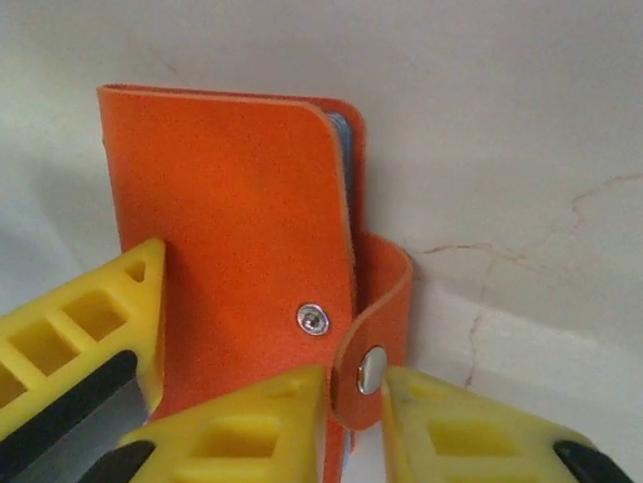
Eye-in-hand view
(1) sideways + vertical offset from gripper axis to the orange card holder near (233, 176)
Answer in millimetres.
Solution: left: 27, up: 31
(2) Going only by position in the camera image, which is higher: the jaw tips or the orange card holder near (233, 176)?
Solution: the orange card holder near (233, 176)
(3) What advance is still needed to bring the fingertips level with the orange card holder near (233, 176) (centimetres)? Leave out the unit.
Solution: 3
